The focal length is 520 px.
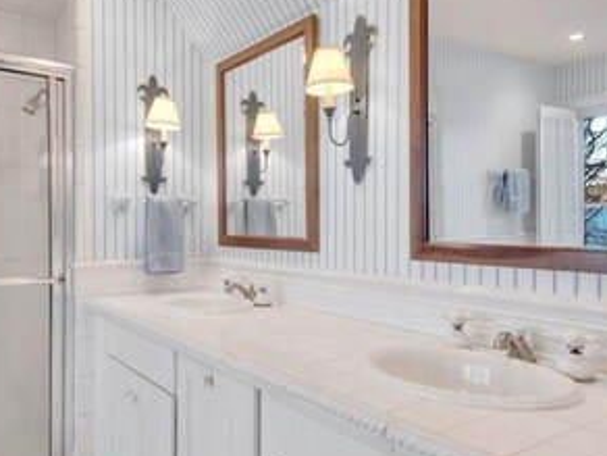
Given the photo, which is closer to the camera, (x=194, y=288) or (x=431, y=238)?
(x=431, y=238)

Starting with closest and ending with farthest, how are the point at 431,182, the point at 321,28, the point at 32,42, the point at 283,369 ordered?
the point at 283,369 → the point at 431,182 → the point at 321,28 → the point at 32,42

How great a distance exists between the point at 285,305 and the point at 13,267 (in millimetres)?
1194

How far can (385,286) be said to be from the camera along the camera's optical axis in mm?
1610

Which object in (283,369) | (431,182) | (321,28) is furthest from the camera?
(321,28)

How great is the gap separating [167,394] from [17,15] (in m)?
2.29

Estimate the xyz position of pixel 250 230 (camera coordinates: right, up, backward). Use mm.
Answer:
(-236, -9, -2214)

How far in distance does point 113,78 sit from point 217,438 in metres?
1.63

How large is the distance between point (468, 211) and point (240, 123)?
117 centimetres

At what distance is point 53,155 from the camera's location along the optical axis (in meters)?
2.17

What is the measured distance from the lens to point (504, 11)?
4.47ft

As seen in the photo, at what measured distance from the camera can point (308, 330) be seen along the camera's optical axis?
5.13 feet

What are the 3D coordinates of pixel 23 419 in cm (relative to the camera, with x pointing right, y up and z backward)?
(-123, -83, -220)

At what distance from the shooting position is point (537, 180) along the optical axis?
1286 mm

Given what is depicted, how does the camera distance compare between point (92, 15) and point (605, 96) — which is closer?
point (605, 96)

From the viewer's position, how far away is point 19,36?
2692 mm

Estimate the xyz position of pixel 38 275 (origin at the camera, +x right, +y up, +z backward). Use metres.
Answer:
(-1.15, -0.21, -2.17)

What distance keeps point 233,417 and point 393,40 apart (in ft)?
3.80

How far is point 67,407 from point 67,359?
0.20 meters

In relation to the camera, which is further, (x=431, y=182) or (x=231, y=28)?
(x=231, y=28)

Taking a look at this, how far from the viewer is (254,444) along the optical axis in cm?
116

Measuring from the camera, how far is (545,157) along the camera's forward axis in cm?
128

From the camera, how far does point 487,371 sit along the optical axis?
1.21 m
